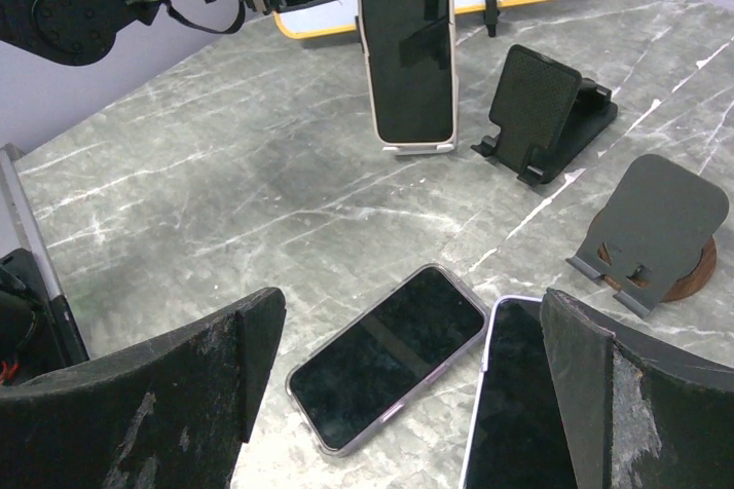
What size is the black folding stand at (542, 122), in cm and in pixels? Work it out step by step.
True span ≈ 9.6 cm
Opposite edges: (517, 174), (570, 68)
Apparent span = √((570 − 517)² + (174 − 68)²) = 119 px
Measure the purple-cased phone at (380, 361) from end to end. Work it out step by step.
True span ≈ 15.3 cm
Opposite edges: (306, 424), (469, 288)
Apparent span = √((469 − 306)² + (424 − 288)²) = 212 px
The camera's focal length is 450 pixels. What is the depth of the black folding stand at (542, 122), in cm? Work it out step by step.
Depth = focal length × true span ÷ apparent span = 450 × 9.6 ÷ 119 = 36.3 cm
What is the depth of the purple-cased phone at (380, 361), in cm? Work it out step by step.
Depth = focal length × true span ÷ apparent span = 450 × 15.3 ÷ 212 = 32.5 cm
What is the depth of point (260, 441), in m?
0.32
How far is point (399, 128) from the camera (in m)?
0.41
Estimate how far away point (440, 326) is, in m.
0.33
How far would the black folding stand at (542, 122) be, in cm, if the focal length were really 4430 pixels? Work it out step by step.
Depth = focal length × true span ÷ apparent span = 4430 × 9.6 ÷ 119 = 357.4 cm
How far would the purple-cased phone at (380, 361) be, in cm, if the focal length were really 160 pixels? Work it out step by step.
Depth = focal length × true span ÷ apparent span = 160 × 15.3 ÷ 212 = 11.5 cm
